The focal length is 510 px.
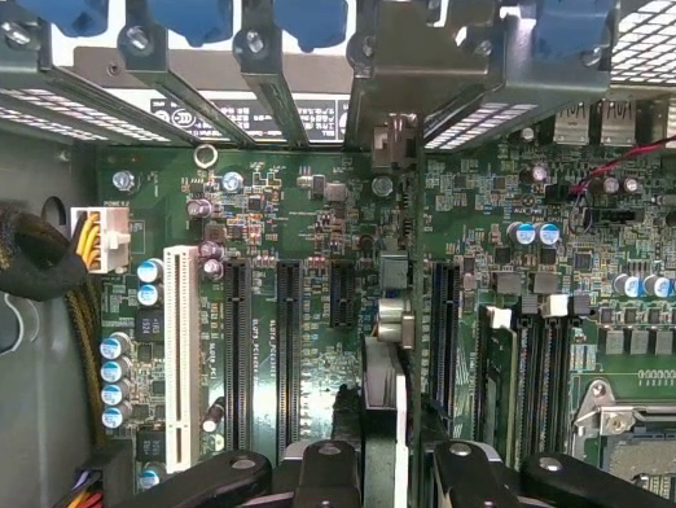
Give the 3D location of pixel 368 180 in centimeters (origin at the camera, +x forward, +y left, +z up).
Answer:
(20.0, -1.2, 2.9)

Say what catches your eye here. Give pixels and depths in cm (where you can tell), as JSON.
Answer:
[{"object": "green board", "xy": [295, 323], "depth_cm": 20.4}, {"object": "card", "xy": [385, 362]}]

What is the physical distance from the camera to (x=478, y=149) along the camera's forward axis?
0.651 ft

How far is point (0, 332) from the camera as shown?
15.6 cm

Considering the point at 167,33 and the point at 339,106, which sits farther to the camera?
the point at 339,106

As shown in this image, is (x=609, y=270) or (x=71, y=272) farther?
(x=609, y=270)

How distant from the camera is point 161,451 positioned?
0.205 m

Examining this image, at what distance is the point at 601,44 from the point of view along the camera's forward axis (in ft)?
0.286

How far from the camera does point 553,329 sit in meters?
0.202

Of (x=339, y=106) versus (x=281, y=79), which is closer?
(x=281, y=79)

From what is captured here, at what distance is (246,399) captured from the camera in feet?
0.674

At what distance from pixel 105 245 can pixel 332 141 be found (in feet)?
0.289

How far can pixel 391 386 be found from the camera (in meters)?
0.138

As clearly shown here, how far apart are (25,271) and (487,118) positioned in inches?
5.12

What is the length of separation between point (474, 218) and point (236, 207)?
0.094 meters

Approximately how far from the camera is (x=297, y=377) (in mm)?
205

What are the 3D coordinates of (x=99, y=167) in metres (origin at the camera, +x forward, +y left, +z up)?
(0.199, 0.092, 0.033)

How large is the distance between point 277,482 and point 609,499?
2.39 inches
